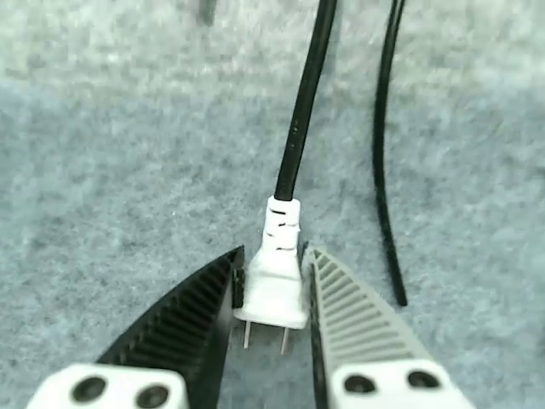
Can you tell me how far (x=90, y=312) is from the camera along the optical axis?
0.13m

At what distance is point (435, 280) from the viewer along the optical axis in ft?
0.45

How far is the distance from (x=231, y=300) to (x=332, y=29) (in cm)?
8.5

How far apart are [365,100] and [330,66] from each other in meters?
0.01

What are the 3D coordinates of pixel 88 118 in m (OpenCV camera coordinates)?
(-0.056, -0.026, 0.117)

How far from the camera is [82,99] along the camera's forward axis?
116 mm

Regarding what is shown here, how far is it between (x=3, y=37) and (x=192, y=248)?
0.272 ft

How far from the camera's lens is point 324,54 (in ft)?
0.38

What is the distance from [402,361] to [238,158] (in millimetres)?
74

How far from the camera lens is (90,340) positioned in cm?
13.3

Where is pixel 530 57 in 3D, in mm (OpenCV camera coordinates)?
(80, -46, 119)

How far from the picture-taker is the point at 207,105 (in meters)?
0.12

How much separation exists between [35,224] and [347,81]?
108 mm

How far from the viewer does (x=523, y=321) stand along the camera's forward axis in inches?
5.59

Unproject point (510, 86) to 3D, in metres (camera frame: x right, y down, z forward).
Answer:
(0.074, -0.037, 0.121)

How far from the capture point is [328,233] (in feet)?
0.42

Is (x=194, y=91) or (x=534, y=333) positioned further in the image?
(x=534, y=333)

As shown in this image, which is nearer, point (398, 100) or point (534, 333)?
point (398, 100)

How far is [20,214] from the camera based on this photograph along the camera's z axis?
0.399 feet

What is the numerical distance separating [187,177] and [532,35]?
0.12 metres
